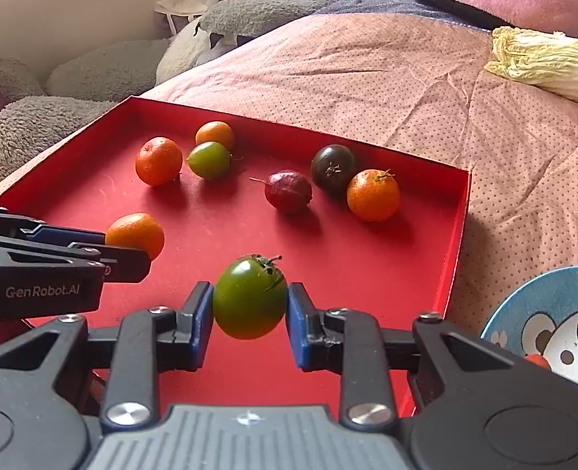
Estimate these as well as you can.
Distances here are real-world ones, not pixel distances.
Between the spot at pixel <254, 223> and the spot at pixel <313, 143>, what's the distance? Tell me briefly. Straight line: 0.085 m.
Checking: how far is the green tomato near <249, 297> from my camera right now? Tell me briefly. About 0.133 m from the camera.
What depth does the camera see the spot at pixel <318, 293> at? Tell me briefly. Approximately 0.254 m.
Is the gap between the camera and the spot at pixel <313, 143> smaller than 0.2 m? (Y/N) N
How far from the spot at pixel <537, 212> is the green tomato near <249, 297>? Tell me briefly. Just about 0.265 m.
Given 0.7 m, is the spot at pixel <254, 223> nearer the camera than that? (Y/N) Y
Estimate the camera's range to the spot at pixel <537, 212>. Tell me briefly. That's 0.286 m.
Need to know if the spot at pixel <528, 53> is further from the camera than the spot at pixel <263, 167>. (Y/N) Y
